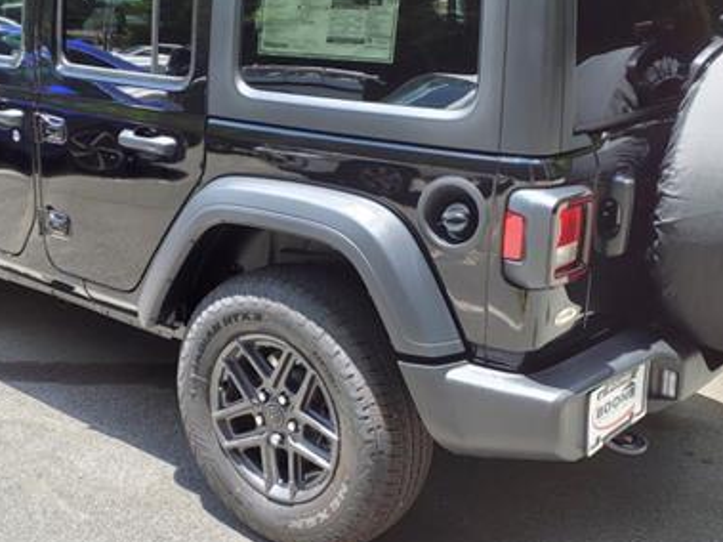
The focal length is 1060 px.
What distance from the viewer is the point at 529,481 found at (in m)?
3.52

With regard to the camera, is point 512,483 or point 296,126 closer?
point 296,126

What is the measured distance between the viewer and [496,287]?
8.45 ft

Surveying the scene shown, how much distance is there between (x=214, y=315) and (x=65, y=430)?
3.56 feet

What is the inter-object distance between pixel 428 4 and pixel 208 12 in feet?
2.37

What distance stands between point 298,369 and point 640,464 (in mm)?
1328

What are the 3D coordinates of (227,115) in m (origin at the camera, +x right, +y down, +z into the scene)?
(-0.38, -0.45, 3.01)

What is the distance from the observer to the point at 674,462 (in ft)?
12.0

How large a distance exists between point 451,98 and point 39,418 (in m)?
2.14

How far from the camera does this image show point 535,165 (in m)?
2.49

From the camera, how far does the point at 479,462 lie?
3.65 m

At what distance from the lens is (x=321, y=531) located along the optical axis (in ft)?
9.67

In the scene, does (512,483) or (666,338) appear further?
(512,483)

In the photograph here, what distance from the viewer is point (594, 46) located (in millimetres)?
2651

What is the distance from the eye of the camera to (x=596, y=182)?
2.63 meters

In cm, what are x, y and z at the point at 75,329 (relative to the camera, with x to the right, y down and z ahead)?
(-130, 27, 476)

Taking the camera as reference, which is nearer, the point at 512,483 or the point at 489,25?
the point at 489,25

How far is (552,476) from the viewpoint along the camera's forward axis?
3.56 m

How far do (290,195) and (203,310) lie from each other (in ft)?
1.70

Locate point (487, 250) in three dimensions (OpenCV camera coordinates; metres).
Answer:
(0.30, -0.05, 2.56)

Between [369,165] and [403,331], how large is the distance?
432 millimetres
